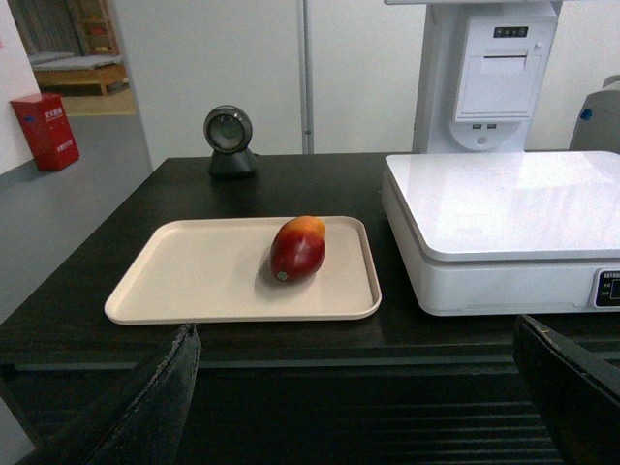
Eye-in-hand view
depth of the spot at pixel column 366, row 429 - 42.2 centimeters.
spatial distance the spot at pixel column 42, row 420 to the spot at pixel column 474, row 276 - 48.7 centimeters.
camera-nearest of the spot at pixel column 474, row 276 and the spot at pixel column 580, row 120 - The spot at pixel column 474, row 276.
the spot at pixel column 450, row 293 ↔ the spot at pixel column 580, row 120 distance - 63.3 centimeters.
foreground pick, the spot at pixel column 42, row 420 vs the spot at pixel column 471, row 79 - The spot at pixel column 42, row 420.
